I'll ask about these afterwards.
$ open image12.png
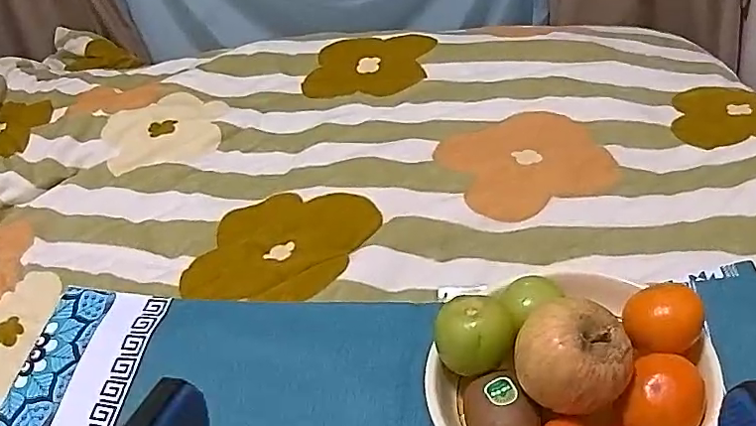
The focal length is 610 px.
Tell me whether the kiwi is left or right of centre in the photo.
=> Right.
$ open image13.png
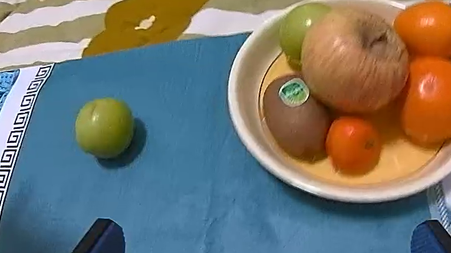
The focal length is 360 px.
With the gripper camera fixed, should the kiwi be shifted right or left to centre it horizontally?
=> Left.
